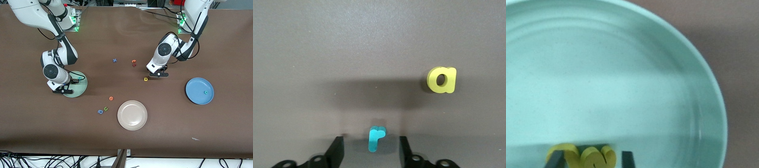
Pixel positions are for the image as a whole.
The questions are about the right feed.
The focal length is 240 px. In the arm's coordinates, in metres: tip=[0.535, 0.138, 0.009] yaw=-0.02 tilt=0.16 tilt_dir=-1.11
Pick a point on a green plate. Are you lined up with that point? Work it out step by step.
Green plate: pixel (564, 72)
Spot straight below the gripper: (593, 165)
Offset right in the picture ≈ -0.016 m
Offset up in the picture ≈ 0.066 m
Picture right, in the arm's axes = (cos(yaw), sin(yaw)) = (cos(-0.02), sin(-0.02)) = (1.000, -0.020)
Picture up, in the arm's axes = (-sin(yaw), cos(yaw)) = (0.020, 1.000)
Move = offset right × picture right + offset up × picture up = -0.016 × (1.000, -0.020) + 0.066 × (0.020, 1.000) = (-0.015, 0.066) m
Target = tip + move = (0.535, 0.138) + (-0.015, 0.066) = (0.520, 0.204) m
Length of the move = √((-0.015)² + 0.066²) = 0.068 m
Lined up (within 0.02 m)? 0.068 ≥ 0.02, so no
